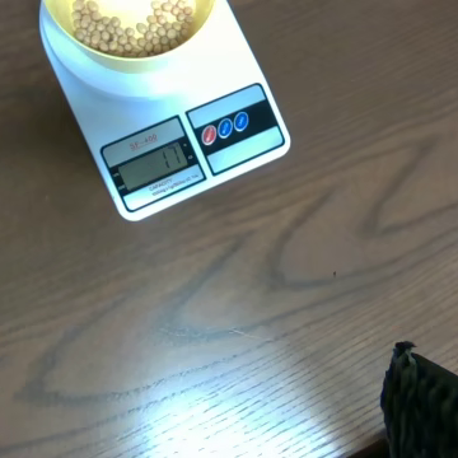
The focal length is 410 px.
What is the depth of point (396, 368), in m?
0.091
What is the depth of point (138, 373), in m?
0.322
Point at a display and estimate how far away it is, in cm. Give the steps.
Position in the image: (164, 160)
Edge pixels: (122, 179), (184, 152)
Size in the image = sqrt((184 - 122)^2 + (179 - 152)^2) = 68 px
Real size: about 5.3 cm
Depth = focal length * real size / size in the image = 410 * 5.3 / 68 = 32.0 cm
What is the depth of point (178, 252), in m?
0.335
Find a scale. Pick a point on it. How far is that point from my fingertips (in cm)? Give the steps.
Where the fingertips would meet: at (187, 375), depth: about 9.5 cm
Scale: at (181, 122), depth: about 32.5 cm
Forward = object depth - fingertip depth = 32.5 - 9.5 = 23.0 cm
Right of the fingertips: about -0.7 cm
Down from the fingertips: about -11.8 cm
Distance = sqrt(forward^2 + right^2 + down^2) = sqrt(23.0^2 + (-0.7)^2 + (-11.8)^2) = 25.9 cm
